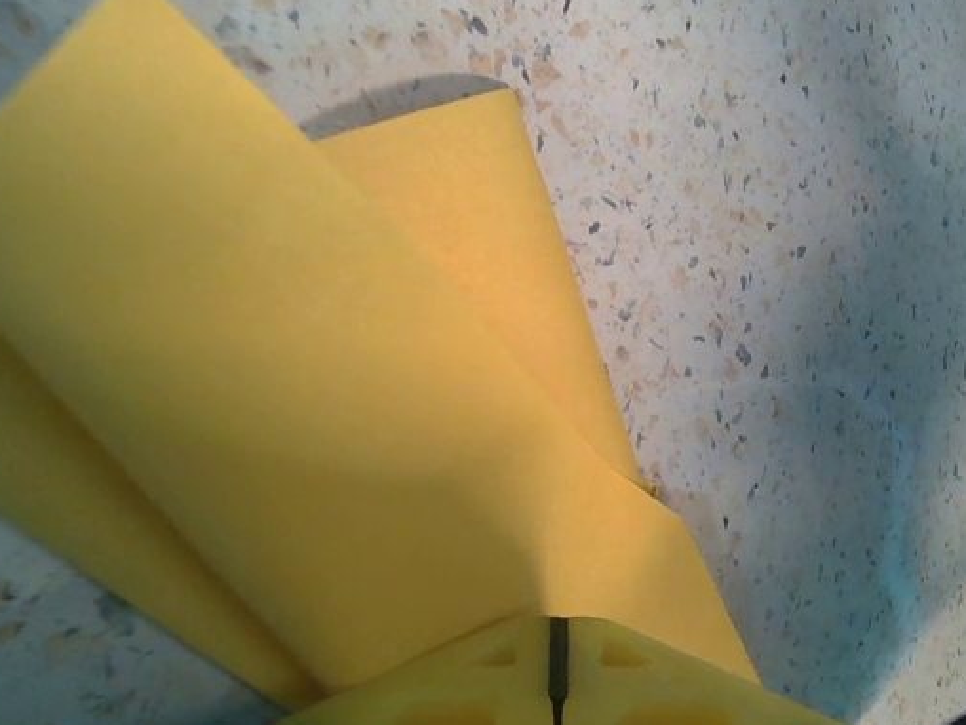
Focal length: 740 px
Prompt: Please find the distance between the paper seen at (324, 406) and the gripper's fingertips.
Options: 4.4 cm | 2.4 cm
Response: 4.4 cm

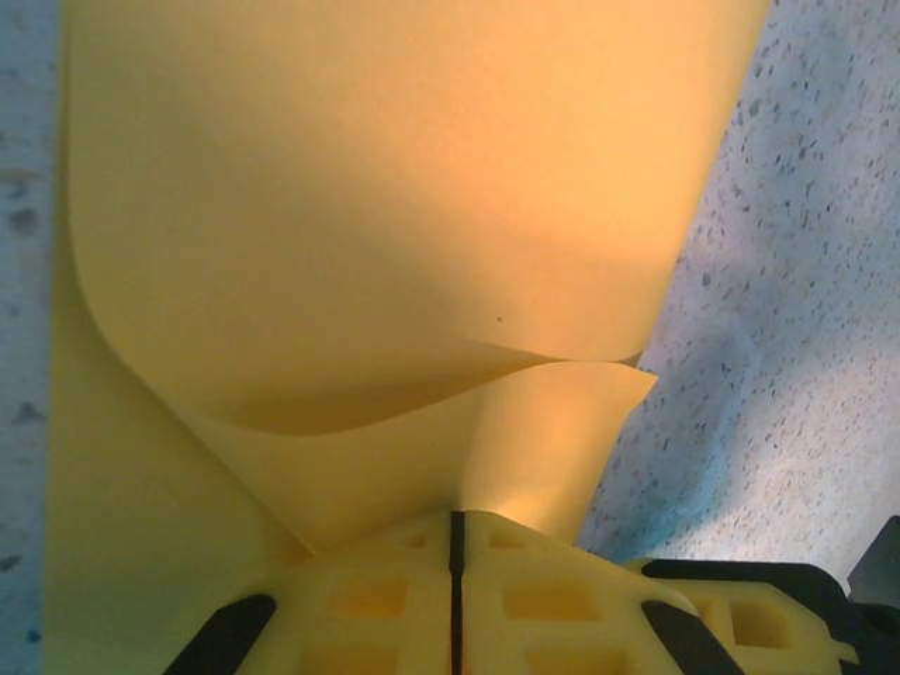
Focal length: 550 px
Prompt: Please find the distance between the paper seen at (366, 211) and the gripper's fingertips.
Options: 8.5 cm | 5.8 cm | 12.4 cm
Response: 5.8 cm

